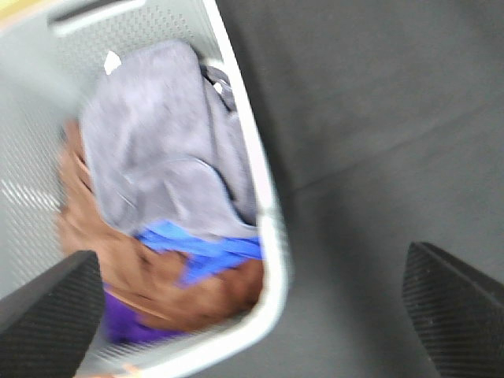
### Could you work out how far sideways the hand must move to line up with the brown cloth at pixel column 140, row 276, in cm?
Left 11.8cm

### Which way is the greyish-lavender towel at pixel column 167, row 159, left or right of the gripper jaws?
Left

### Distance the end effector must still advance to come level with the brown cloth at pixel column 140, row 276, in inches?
10.4in

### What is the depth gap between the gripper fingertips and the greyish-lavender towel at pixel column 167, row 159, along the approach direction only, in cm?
30.7cm

